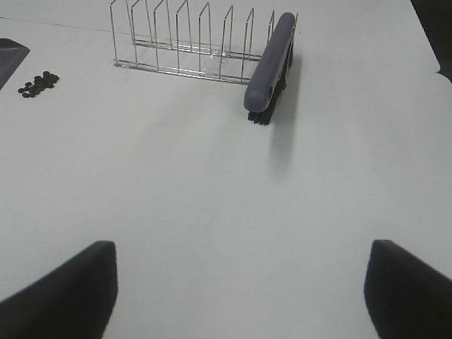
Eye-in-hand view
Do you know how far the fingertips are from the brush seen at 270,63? 376 millimetres
